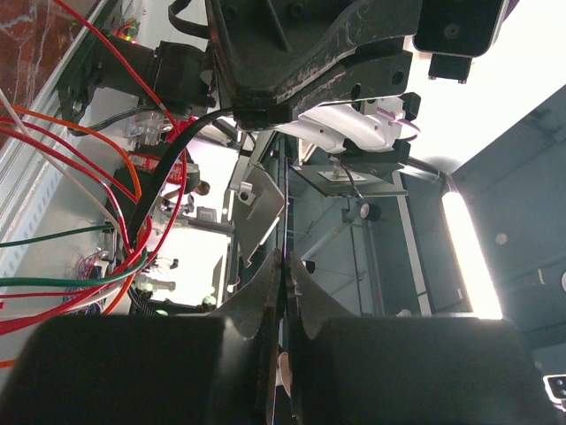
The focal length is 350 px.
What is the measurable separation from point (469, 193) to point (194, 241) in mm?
2731

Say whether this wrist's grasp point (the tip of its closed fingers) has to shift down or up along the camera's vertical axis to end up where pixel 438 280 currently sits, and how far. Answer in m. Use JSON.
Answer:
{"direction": "down", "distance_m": 0.463}

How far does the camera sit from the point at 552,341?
1969mm

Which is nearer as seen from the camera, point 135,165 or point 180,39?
point 180,39

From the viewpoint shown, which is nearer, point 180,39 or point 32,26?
point 32,26

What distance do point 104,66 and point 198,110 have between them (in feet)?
0.383

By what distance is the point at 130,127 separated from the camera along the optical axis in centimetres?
75.8

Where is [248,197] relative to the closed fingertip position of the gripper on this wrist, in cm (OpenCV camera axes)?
(-9.2, -6.5, 82.2)

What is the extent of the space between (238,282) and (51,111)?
3679mm

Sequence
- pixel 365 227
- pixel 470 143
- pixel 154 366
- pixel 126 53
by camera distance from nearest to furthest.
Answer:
pixel 154 366
pixel 126 53
pixel 470 143
pixel 365 227

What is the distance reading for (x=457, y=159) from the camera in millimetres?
949

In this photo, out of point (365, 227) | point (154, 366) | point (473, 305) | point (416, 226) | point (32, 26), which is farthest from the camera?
point (365, 227)

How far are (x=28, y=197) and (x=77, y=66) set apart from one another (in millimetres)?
143

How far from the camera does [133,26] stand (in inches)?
19.42

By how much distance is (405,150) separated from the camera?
422mm

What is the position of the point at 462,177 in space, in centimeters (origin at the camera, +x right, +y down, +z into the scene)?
(155.7, -31.6, 300.7)

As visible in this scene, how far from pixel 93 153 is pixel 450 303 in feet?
7.891

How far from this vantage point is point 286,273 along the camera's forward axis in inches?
4.52

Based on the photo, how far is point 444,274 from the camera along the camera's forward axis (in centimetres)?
246.3

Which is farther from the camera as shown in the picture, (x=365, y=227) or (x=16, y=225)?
(x=365, y=227)

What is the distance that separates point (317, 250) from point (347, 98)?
4.275 metres

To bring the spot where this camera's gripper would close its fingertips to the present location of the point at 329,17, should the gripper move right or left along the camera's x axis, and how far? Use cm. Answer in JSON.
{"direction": "right", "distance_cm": 2.7}

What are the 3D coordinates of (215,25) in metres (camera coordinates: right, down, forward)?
(-0.026, -0.071, 0.130)

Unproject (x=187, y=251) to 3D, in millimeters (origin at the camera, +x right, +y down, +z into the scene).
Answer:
(-1047, 412, 3736)

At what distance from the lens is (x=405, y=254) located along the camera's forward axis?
3037mm

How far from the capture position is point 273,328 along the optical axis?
0.246ft

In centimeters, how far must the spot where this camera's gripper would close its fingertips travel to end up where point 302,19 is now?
10.6
